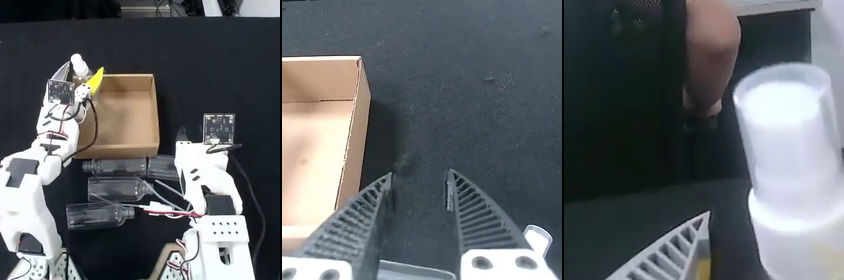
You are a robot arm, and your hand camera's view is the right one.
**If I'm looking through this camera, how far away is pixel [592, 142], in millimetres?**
Maybe 561 millimetres.

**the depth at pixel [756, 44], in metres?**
Somewhere near 1.566 metres.

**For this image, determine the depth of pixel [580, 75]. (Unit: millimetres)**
That's 516 millimetres.

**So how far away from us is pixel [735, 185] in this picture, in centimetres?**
I'd say 34.6 centimetres.

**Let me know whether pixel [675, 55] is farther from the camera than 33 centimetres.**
yep

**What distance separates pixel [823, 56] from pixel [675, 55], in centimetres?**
About 122.7 centimetres apart.

